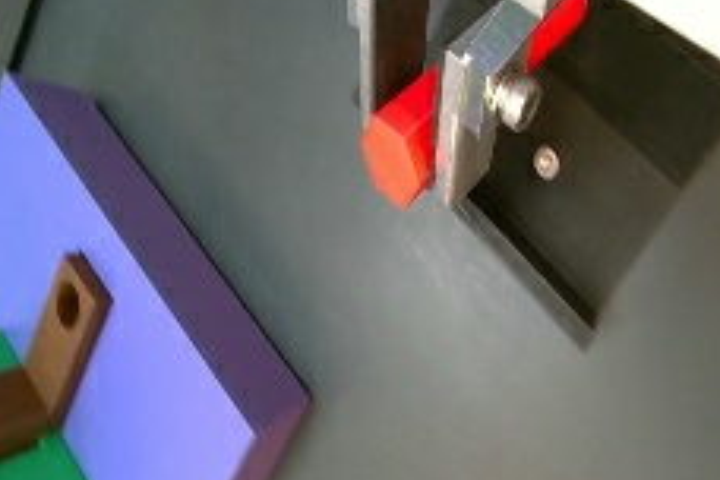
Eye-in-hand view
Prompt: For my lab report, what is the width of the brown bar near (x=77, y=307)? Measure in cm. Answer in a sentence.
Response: To grasp the brown bar near (x=77, y=307), the gripper must open about 3.3 cm.

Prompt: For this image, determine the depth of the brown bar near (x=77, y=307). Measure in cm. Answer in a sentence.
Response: In camera coordinates, the brown bar near (x=77, y=307) has a depth of 27.6 cm.

